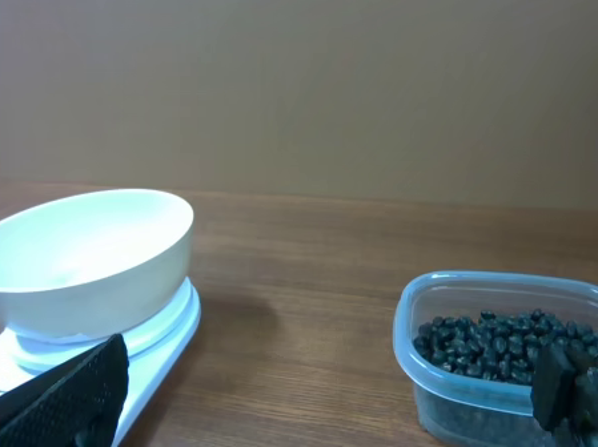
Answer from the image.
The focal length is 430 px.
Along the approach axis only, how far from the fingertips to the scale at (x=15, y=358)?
~17.1 centimeters.
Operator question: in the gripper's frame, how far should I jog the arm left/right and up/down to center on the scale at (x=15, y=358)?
24.4 centimeters left, then 16.6 centimeters down.
